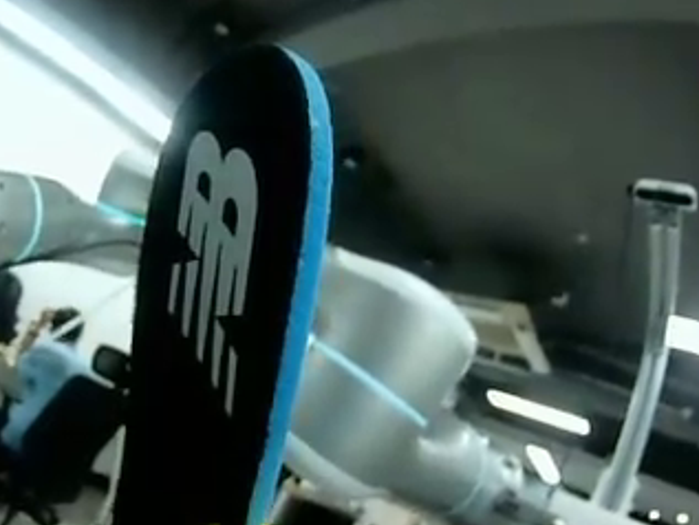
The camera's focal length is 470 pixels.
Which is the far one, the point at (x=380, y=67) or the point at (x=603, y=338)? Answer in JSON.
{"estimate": "point at (x=603, y=338)"}
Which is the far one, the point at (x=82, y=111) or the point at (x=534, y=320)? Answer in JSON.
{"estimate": "point at (x=534, y=320)"}
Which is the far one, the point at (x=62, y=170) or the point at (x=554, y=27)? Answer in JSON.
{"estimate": "point at (x=62, y=170)"}
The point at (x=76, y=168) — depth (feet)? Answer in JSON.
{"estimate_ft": 8.7}
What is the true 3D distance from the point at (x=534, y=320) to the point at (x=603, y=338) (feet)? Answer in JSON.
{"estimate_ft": 3.5}
